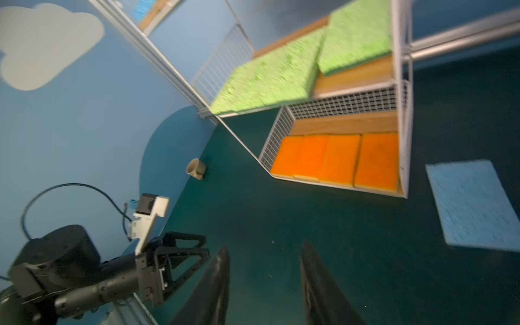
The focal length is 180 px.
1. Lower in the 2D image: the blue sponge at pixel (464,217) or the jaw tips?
The jaw tips.
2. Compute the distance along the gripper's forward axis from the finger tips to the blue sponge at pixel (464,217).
12.8 cm.
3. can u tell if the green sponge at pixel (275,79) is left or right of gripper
Right.
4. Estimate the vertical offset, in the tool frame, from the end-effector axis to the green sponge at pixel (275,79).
Up by 5.5 cm.
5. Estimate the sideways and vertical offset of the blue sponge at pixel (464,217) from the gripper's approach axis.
Right by 29.5 cm and down by 11.2 cm.
